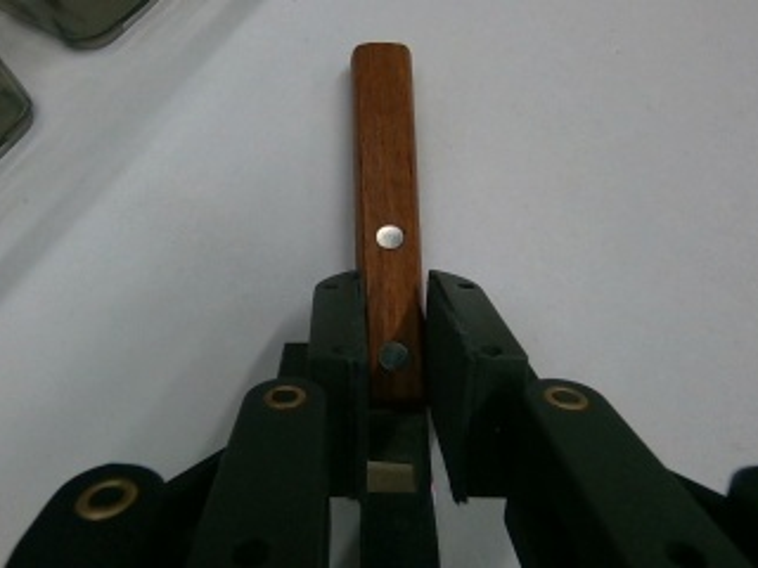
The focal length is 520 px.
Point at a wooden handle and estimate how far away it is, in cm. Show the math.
Position in the image: (387, 214)
Edge pixels: (355, 226), (417, 225)
Span in pixels = √((417 - 355)² + (226 - 225)²) = 62 px
Physical span ≈ 1.2 cm
Depth = focal length × physical span / span in pixels = 520 × 1.2 / 62 = 10.1 cm
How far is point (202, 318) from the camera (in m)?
0.114
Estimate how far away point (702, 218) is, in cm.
12.2
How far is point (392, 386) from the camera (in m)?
0.085
